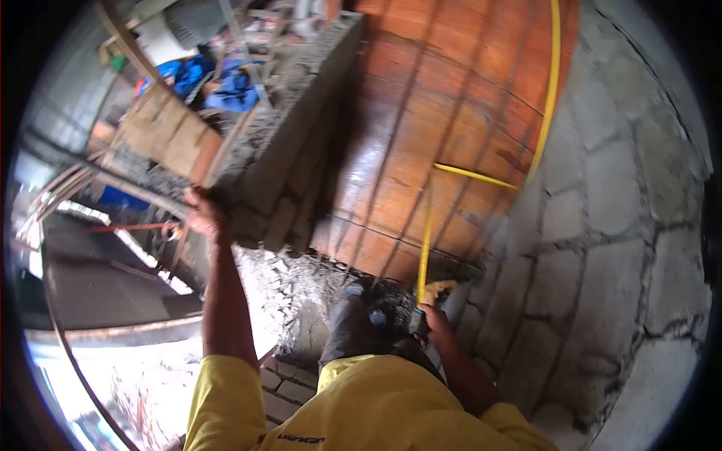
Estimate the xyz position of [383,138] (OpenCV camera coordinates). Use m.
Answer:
(0.075, -0.397, 0.918)

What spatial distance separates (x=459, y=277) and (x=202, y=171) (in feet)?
8.23

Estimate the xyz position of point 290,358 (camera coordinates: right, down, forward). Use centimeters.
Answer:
(-52.8, 88.4, 138.9)

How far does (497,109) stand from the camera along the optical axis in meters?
0.73

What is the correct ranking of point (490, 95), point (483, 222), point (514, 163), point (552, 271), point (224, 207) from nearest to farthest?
1. point (224, 207)
2. point (552, 271)
3. point (490, 95)
4. point (514, 163)
5. point (483, 222)

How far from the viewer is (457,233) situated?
1.05 m

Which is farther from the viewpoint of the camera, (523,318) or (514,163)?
(514,163)

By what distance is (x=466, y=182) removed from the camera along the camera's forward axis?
897mm

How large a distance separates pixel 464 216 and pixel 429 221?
31.2cm

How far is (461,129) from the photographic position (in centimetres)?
81.2

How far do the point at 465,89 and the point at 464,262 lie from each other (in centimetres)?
82.7

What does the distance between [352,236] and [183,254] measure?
6.444 ft

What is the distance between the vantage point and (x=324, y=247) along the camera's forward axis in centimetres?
128.4

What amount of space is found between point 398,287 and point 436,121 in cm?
92.9

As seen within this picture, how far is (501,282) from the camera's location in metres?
0.80

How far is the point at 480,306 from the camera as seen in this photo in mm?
866

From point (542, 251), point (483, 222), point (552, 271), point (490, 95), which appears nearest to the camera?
point (552, 271)

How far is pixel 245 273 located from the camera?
1.79 metres

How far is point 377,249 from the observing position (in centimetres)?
117.9

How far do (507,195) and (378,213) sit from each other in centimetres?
60.3

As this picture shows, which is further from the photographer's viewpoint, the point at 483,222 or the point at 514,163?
the point at 483,222

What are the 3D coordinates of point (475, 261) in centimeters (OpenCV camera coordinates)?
(54.8, 14.5, 106.2)
